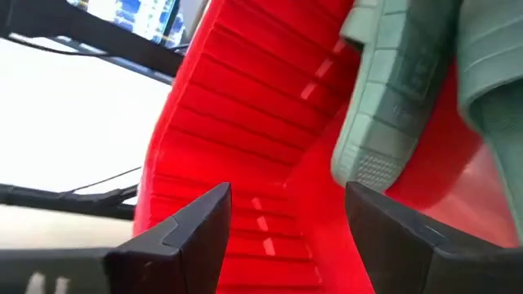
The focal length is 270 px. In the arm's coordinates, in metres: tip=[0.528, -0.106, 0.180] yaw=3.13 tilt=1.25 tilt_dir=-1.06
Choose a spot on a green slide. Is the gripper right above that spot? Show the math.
Green slide: at (392, 106)
Where the gripper would land: (480, 251)
Gap right in the picture ≈ 0.005 m (measured in the arm's xy plane; from this camera angle, the point appears left of the landing spot)
Gap up in the picture ≈ 0.101 m
Picture right, in the arm's axes = (cos(yaw), sin(yaw)) = (cos(3.13), sin(3.13)) = (-1.000, 0.012)
Picture up, in the arm's axes = (-sin(yaw), cos(yaw)) = (-0.012, -1.000)
Move = gap right × picture right + gap up × picture up = 0.005 × (-1.000, 0.012) + 0.101 × (-0.012, -1.000) = (-0.006, -0.101) m
Goal = tip + move = (0.528, -0.106) + (-0.006, -0.101) = (0.522, -0.207) m
Length of the move = √((-0.006)² + (-0.101)²) = 0.101 m
Lined up (within 0.02 m)? 0.101 ≥ 0.02, so no
